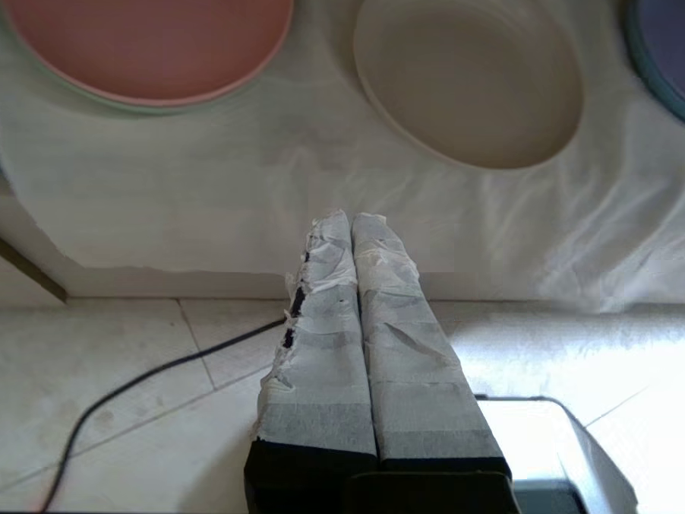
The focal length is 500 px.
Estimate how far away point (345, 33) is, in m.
0.388
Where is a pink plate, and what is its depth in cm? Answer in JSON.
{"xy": [158, 42], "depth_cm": 35.4}
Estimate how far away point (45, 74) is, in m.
0.321
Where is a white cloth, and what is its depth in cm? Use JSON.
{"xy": [188, 191], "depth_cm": 37.9}
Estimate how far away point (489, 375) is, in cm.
84.8
